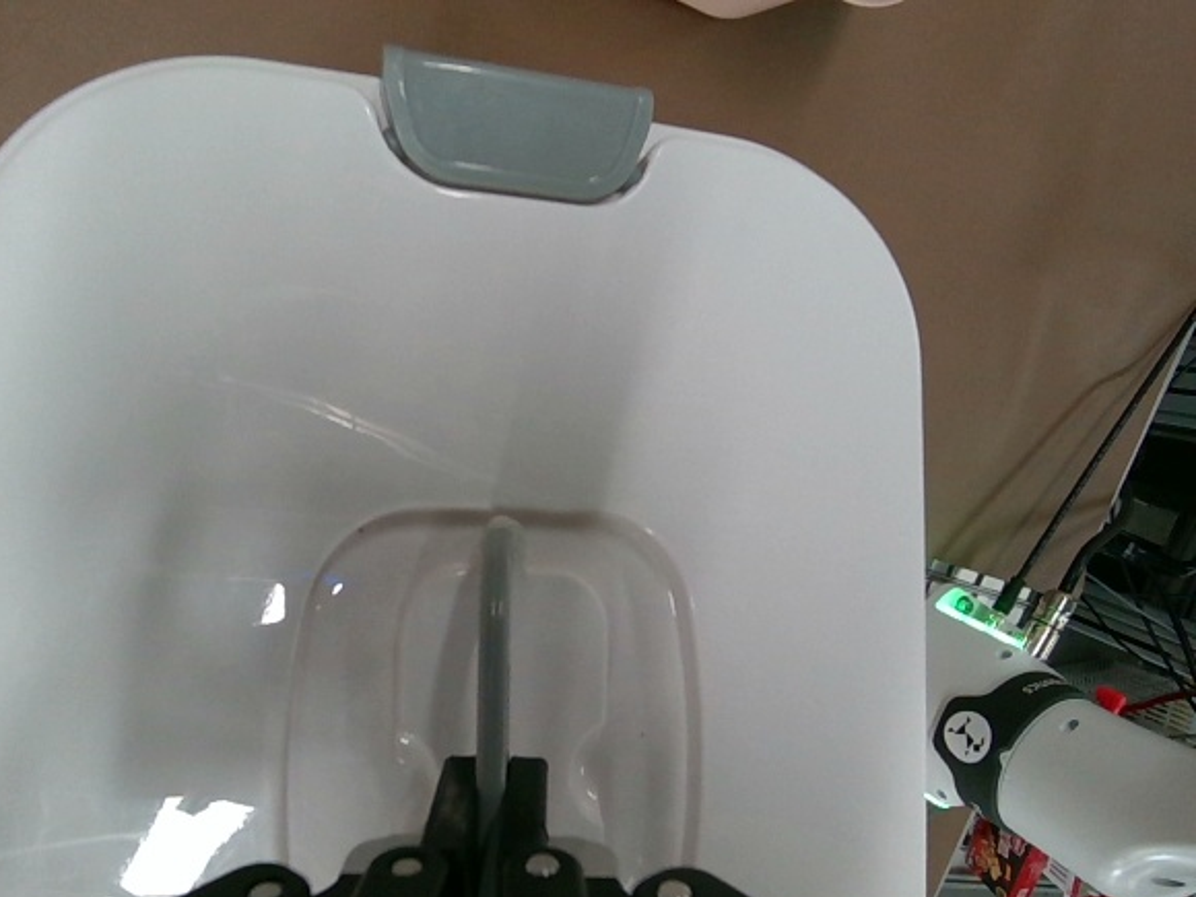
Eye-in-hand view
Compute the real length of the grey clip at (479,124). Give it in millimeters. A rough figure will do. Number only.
54
